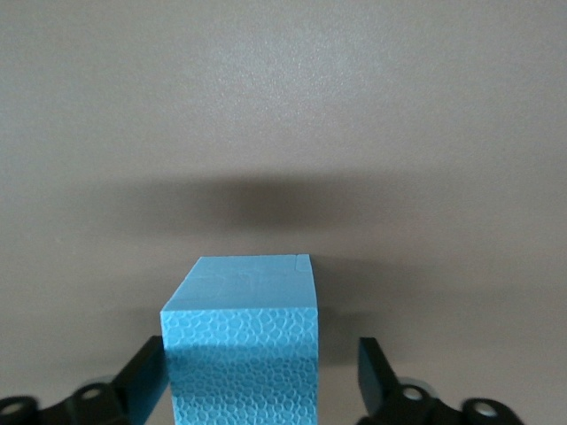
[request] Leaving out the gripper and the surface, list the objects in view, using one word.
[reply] Block
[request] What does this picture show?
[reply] A blue foam-like block with a bumpy textured side sits between two black gripper fingers in front of a plain greyish surface.
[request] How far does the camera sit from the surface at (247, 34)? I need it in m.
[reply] approx. 0.155 m
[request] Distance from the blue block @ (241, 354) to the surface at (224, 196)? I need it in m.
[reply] approx. 0.079 m
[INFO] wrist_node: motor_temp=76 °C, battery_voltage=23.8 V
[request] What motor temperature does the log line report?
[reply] The log line reports a motor temperature of 76 °C.
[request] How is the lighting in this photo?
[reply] The lighting is soft and rather dim, with blurry shadows on the surface.
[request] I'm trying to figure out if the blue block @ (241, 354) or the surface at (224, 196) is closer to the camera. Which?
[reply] the blue block @ (241, 354)
